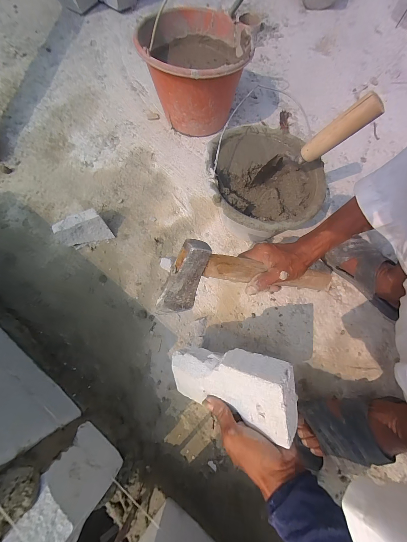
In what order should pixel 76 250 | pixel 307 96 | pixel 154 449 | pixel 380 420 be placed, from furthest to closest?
1. pixel 307 96
2. pixel 76 250
3. pixel 154 449
4. pixel 380 420

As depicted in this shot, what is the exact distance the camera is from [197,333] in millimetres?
494

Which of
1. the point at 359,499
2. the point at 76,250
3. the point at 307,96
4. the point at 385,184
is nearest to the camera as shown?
the point at 359,499

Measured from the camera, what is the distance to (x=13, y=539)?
0.886 feet

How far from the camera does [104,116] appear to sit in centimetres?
70.4

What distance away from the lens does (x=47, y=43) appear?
0.814m

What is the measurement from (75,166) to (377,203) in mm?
727

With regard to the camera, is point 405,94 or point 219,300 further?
point 405,94

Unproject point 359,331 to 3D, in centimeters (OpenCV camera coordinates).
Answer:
(35.0, 13.2, 50.0)

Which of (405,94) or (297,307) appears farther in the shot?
(405,94)

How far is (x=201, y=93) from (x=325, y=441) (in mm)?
766

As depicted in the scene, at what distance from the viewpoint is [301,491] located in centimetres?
27.7

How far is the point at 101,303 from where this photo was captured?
0.533 metres

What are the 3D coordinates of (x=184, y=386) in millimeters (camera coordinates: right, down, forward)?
(-28, 188, 405)

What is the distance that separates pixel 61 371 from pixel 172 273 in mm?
343

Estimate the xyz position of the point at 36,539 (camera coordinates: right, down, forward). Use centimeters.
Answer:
(-16.2, 26.1, 26.8)

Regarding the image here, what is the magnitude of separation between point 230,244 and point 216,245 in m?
0.034

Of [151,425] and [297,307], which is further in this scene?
[297,307]

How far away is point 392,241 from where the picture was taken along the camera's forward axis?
0.906ft

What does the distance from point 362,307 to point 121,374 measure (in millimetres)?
538

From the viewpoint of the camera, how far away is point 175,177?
0.622 metres

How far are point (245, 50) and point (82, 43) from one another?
27.72 inches

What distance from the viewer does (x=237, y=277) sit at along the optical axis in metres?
0.340
